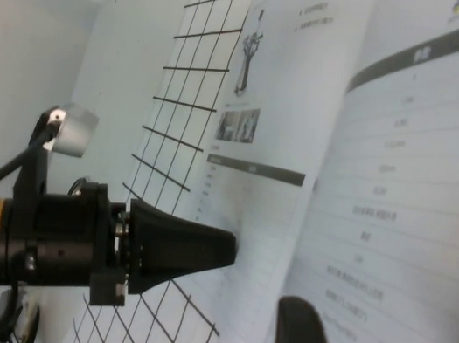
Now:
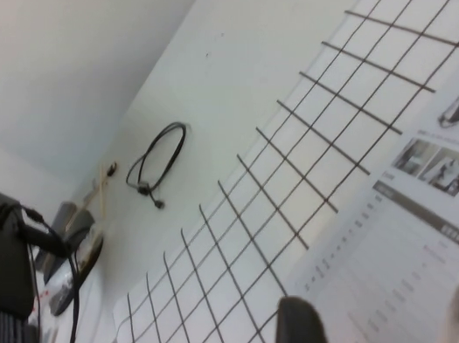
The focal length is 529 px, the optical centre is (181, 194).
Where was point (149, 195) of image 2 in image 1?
hidden
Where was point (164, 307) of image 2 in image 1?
[89, 339]
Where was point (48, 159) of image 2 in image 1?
out of view
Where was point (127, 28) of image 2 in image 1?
[19, 117]
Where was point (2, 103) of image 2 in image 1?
out of view
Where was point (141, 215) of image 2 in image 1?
hidden
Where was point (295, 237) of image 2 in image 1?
hidden
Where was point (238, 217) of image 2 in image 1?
hidden
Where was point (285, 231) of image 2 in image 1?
hidden
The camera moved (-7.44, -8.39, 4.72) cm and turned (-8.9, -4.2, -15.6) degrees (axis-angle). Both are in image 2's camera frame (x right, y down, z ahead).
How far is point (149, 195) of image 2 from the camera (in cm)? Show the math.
Match in image 1: hidden, so can't triangulate
Depth by eye ≈ 79.9 cm
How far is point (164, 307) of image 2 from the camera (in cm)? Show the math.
Match in image 1: (89, 339)
Lens distortion: small
Corrected for the turn = (89, 339) rotated by (8.9, 4.2, 15.6) degrees = (107, 230)
Shift in y = 230 - 307 = -77 px
Pixels from centre = 230 - 194 = 36 px
Depth = (focal length · move down - pixels from centre · move ahead) / shift = (529 · (-8.39) - 36 · 4.72) / (-77) = (-4438.31 - 169.92) / (-77) = -4608.23 / (-77) = 59.8 cm
